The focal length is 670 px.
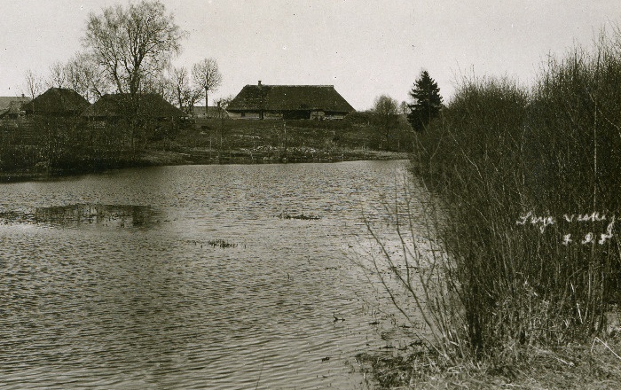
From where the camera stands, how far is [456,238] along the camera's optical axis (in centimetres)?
752

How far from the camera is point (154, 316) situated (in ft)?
35.6

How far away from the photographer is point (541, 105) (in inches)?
402

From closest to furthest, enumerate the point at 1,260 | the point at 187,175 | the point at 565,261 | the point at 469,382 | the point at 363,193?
the point at 469,382, the point at 565,261, the point at 1,260, the point at 363,193, the point at 187,175

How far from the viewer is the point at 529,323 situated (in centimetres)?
741

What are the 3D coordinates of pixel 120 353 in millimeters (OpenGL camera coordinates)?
(-2621, -2181, -9121)

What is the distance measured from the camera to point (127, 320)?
419 inches

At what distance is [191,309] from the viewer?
11.3m

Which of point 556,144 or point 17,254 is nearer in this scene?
point 556,144

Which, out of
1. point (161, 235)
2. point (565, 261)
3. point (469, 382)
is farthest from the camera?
point (161, 235)

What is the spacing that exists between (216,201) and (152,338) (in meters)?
18.1

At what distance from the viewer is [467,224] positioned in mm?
7614

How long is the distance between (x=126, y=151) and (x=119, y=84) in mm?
5671

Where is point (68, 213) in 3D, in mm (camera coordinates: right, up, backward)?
(-8600, -647, -23516)

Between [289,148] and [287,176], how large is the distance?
89.7ft

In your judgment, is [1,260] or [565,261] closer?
[565,261]

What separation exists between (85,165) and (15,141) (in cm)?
498

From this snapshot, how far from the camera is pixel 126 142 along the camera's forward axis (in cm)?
5664

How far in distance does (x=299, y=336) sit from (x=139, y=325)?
2.58m

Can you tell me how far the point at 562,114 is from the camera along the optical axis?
8851 millimetres

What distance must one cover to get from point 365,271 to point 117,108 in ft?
150

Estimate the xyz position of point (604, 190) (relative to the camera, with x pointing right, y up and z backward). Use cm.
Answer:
(361, 6, -825)

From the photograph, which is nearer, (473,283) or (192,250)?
(473,283)
